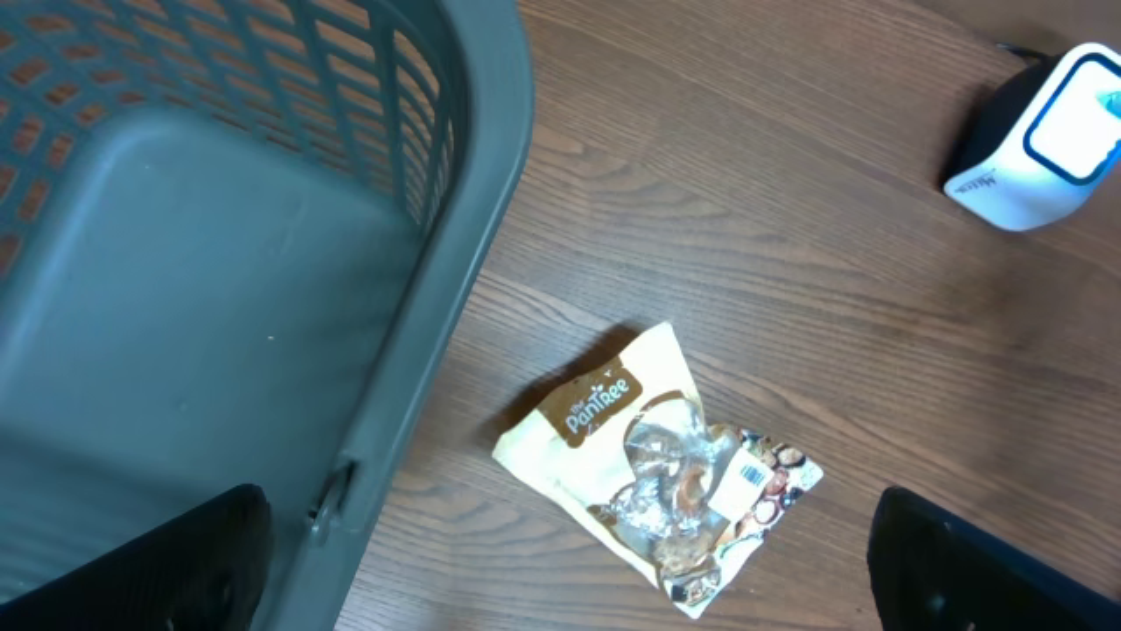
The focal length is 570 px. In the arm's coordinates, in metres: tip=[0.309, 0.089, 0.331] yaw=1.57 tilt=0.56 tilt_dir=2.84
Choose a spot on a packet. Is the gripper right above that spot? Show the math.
Packet: at (678, 488)
Spot straight below the gripper: (479, 395)
Error right in the picture ≈ 0.145 m
Error up in the picture ≈ -0.065 m
Picture right, in the arm's axes = (cos(yaw), sin(yaw)) = (cos(1.57), sin(1.57)) = (0.001, 1.000)
Picture up, in the arm's axes = (-sin(yaw), cos(yaw)) = (-1.000, 0.001)
Move = error right * picture right + error up * picture up = 0.145 * (0.001, 1.000) + (-0.065) * (-1.000, 0.001) = (0.065, 0.145) m
Target = tip + move = (0.309, 0.089) + (0.065, 0.145) = (0.374, 0.234) m
Length of the move = sqrt(0.065^2 + 0.145^2) = 0.159 m
Lined up (within 0.02 m)? 0.159 >= 0.02, so no
